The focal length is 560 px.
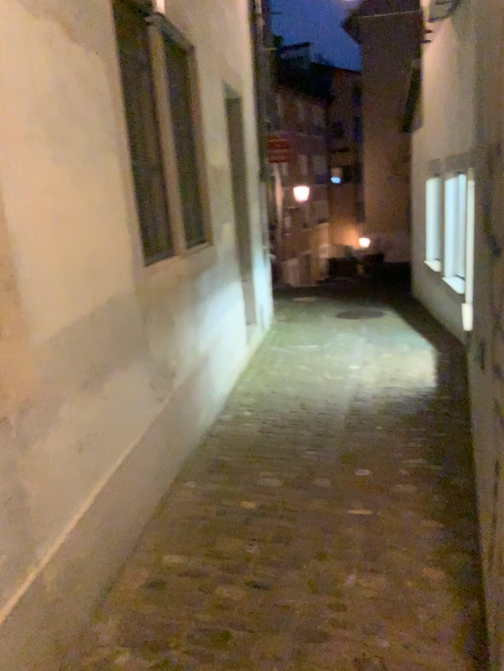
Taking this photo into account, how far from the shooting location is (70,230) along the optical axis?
186 centimetres

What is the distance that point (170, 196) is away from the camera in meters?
3.22

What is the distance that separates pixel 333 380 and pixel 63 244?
3006 millimetres

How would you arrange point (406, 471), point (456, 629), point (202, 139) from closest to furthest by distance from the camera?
1. point (456, 629)
2. point (406, 471)
3. point (202, 139)

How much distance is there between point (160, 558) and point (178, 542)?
0.41 ft

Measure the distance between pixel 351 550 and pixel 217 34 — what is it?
4.25 metres

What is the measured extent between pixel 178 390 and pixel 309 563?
51.9 inches

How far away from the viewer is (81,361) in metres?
1.89

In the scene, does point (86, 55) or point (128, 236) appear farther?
point (128, 236)

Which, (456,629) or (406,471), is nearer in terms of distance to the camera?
(456,629)

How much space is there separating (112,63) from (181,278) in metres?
1.25

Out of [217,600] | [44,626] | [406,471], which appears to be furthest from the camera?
[406,471]

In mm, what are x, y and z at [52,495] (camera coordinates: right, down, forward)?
(-578, 488, 1635)

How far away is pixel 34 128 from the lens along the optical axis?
1.62m

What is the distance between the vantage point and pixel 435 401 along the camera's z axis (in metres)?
3.71

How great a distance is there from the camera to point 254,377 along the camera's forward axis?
4.61m

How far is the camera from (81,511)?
1813 mm

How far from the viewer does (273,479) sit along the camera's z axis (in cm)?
276

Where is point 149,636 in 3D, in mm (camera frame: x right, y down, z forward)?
(-308, 941, 1706)

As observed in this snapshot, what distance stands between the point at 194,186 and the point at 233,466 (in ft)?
6.67

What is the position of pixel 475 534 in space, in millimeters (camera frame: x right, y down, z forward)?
(852, 786, 2129)

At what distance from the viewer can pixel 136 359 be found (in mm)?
2469

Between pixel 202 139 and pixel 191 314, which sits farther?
pixel 202 139
